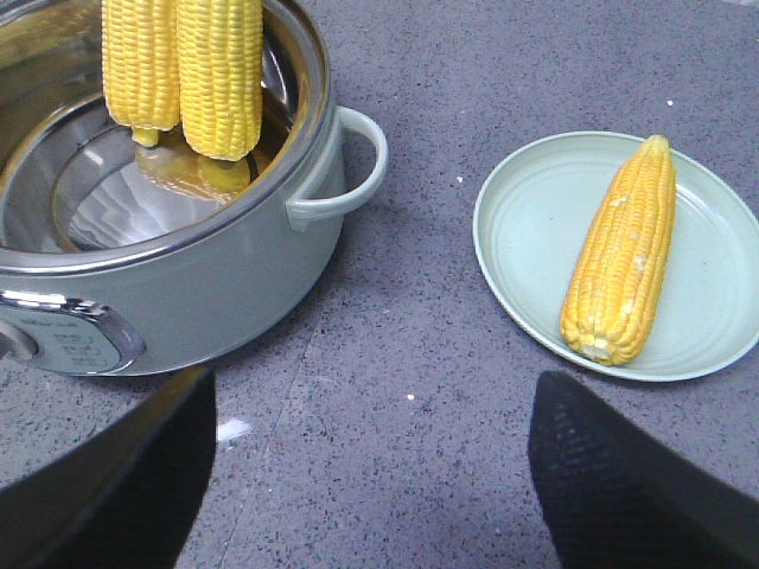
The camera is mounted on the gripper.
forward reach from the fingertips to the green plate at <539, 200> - 32 centimeters.
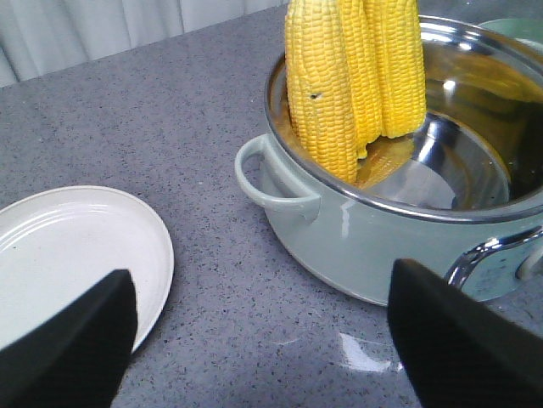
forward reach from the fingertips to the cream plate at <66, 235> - 25 centimeters.
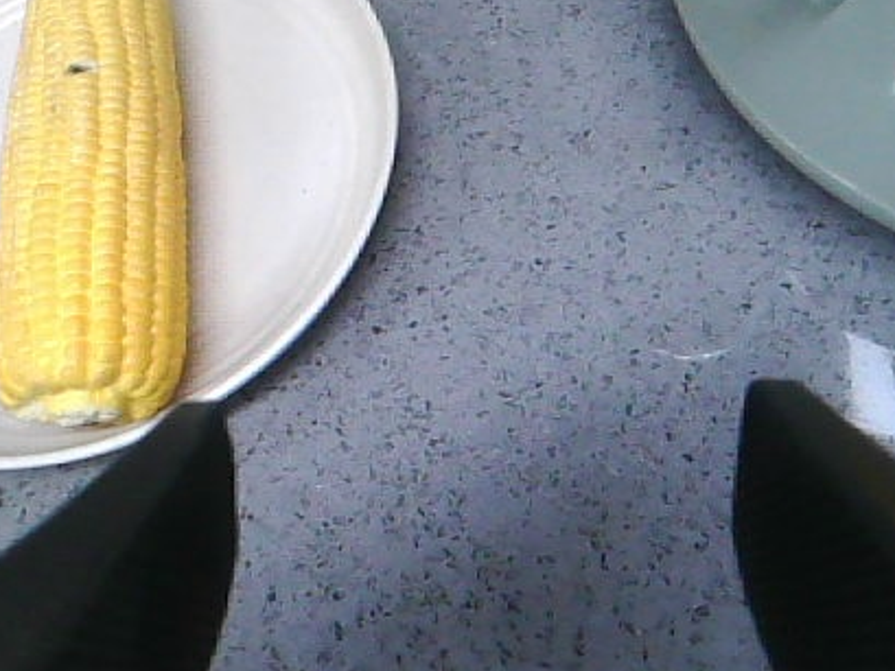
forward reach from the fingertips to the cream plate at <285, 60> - 25 centimeters.
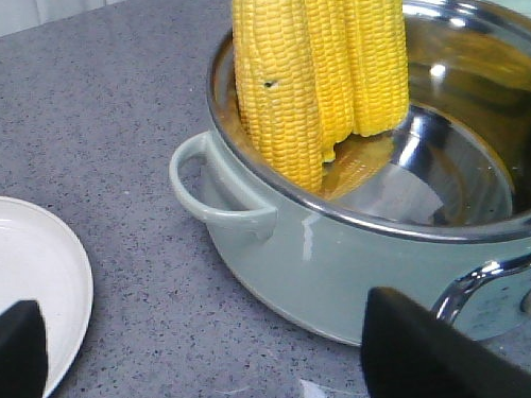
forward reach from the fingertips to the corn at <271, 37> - 21 centimeters.
